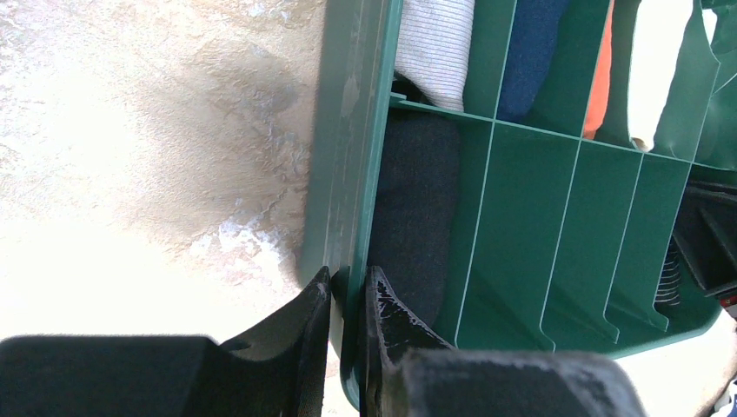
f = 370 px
Check whether the blue cloth at (526, 26) sits less than 2.7 inches away from the jaw tips. Yes or no?
=> no
